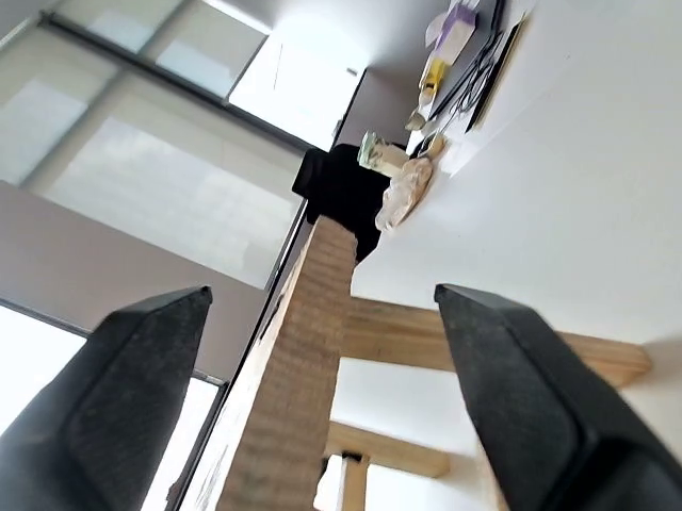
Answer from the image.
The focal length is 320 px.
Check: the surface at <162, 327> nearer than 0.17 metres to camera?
yes
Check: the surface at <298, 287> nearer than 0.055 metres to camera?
no
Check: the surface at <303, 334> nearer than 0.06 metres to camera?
no
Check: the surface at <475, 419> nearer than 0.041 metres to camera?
no
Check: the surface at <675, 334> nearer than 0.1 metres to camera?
no
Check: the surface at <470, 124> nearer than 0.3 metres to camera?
no
